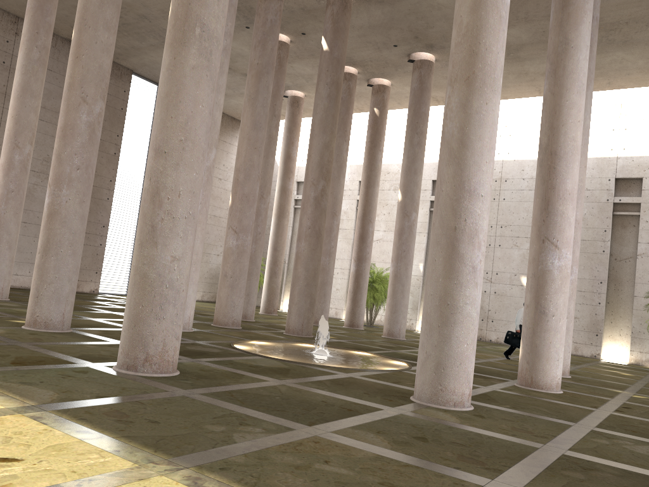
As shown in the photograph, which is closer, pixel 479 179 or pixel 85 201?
pixel 479 179

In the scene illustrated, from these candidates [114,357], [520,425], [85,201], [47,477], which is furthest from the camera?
[85,201]

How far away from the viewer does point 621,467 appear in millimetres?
5605

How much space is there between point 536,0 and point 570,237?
9.01 metres

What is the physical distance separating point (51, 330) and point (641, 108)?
2280 cm

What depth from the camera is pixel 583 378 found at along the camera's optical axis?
13.9 meters

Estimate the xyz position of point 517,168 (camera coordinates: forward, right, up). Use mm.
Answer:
(25174, 8644, 3364)

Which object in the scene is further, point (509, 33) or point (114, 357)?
point (509, 33)

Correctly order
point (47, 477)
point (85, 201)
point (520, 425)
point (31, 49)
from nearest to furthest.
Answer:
point (47, 477) → point (520, 425) → point (85, 201) → point (31, 49)

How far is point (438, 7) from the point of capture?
1747cm

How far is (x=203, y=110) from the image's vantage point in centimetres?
782

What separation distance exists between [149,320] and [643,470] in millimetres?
5891

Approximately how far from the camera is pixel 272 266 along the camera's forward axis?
25.8 metres

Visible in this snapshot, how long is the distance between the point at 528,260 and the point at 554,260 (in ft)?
1.80

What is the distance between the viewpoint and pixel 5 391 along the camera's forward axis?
18.4 ft

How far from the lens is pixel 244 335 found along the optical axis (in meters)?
14.4

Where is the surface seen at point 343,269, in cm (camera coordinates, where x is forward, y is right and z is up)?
(2955, 98, -135)

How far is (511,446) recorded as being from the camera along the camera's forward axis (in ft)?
19.3

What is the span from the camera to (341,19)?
665 inches

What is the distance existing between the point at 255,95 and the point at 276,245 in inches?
404

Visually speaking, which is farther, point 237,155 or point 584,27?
point 237,155

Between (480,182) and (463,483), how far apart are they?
4542mm

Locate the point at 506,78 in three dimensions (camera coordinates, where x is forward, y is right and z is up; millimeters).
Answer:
(22137, 7177, 6478)
